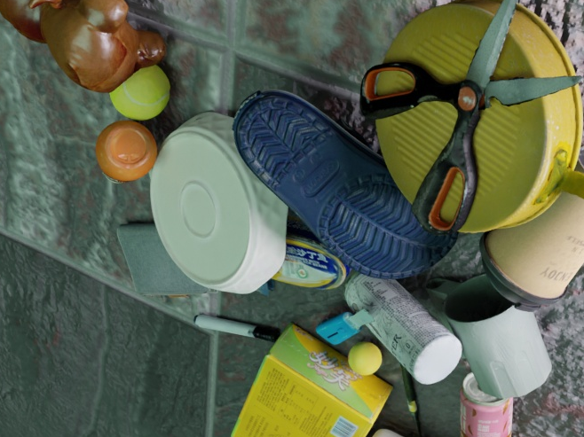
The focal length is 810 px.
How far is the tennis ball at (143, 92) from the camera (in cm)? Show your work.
Edge pixels: (118, 112), (165, 74)
Real size ≈ 6.7 cm
Size in the image = √((165 - 118)² + (112 - 74)²) = 60 px
Distance = focal length × real size / size in the image = 810 × 6.7 / 60 = 90.5 cm
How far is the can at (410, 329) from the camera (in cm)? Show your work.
Edge pixels: (352, 277), (450, 374)
Real size ≈ 14.4 cm
Size in the image = √((450 - 352)² + (374 - 277)²) = 138 px
Distance = focal length × real size / size in the image = 810 × 14.4 / 138 = 84.5 cm
